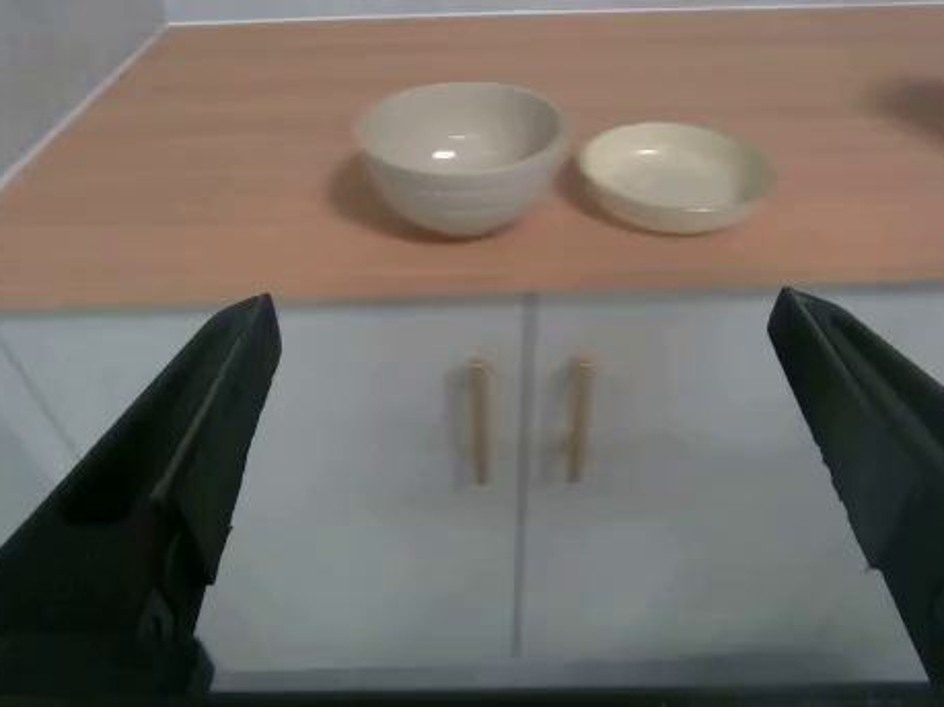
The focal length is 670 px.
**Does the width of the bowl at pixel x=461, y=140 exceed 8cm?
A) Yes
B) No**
A)

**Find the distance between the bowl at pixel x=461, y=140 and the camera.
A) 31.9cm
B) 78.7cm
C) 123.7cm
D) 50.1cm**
D)

